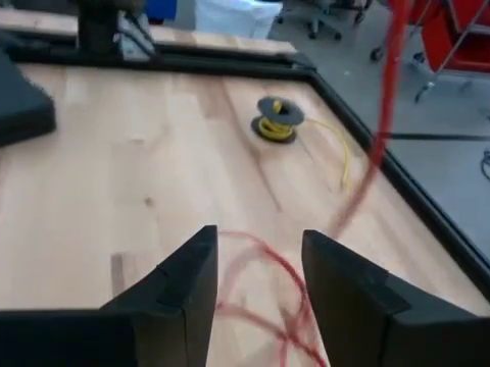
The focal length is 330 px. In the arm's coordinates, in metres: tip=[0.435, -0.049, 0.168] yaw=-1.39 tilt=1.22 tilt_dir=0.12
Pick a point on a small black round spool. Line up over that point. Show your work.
Small black round spool: at (289, 117)
Where the gripper would land: below the image
Error right in the image ≈ 0.088 m
Error up in the image ≈ 0.327 m
Image right, in the arm's axes = (cos(yaw), sin(yaw)) = (cos(-1.39), sin(-1.39)) = (0.180, -0.984)
Image up, in the arm's axes = (-sin(yaw), cos(yaw)) = (0.984, 0.180)
Move = error right · image right + error up · image up = 0.088 · (0.180, -0.984) + 0.327 · (0.984, 0.180) = (0.338, -0.028) m
New position = tip + move = (0.435, -0.049) + (0.338, -0.028) = (0.773, -0.077) m
Distance to move = √(0.338² + (-0.028)²) = 0.339 m
Lined up already (within 0.02 m)? 0.339 ≥ 0.02, so no
